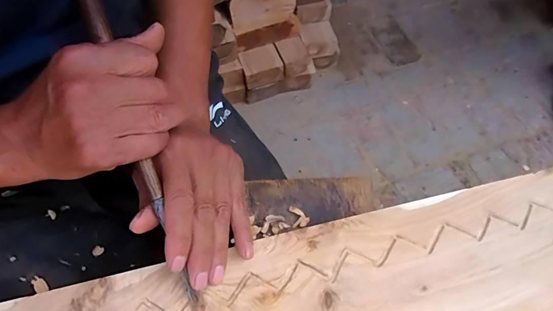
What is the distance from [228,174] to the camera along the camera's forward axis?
30.8 cm

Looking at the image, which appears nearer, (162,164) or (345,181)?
(162,164)

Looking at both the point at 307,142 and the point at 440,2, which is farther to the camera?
the point at 440,2

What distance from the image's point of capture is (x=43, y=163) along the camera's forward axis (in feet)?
0.832

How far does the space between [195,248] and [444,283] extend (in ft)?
0.649

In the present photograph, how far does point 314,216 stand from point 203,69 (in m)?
0.199

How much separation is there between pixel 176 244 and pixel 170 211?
0.95 inches

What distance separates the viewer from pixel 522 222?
0.328 metres

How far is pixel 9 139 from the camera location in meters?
0.249

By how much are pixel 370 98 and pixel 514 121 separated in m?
0.423

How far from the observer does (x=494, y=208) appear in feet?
1.093

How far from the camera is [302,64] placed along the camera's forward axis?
1077 mm

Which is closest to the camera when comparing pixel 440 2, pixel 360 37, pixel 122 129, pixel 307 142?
pixel 122 129

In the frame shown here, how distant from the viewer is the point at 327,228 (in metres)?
0.320

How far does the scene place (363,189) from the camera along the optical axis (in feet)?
1.279

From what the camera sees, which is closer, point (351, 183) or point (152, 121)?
point (152, 121)

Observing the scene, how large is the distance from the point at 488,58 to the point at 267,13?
0.807m

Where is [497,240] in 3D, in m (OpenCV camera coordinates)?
(0.187, 0.072, 0.319)

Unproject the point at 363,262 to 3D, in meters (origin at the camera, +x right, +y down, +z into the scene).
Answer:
(0.071, 0.089, 0.305)

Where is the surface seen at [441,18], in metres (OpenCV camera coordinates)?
(0.594, -0.496, 1.347)

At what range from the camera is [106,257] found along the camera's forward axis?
37.4 centimetres

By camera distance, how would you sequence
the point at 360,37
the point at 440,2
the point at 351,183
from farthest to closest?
the point at 440,2 → the point at 360,37 → the point at 351,183

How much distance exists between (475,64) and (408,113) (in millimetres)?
374
